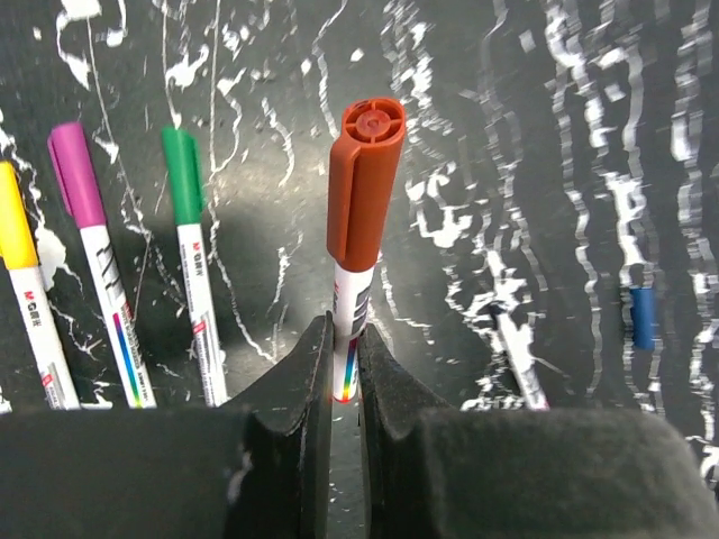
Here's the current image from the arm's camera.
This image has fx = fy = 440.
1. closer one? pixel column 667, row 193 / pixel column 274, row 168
Pixel column 274, row 168, it seems.
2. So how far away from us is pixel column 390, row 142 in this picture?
About 3.0 in from the camera.
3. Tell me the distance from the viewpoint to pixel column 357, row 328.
I'd say 5.1 in.
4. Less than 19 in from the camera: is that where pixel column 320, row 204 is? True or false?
true
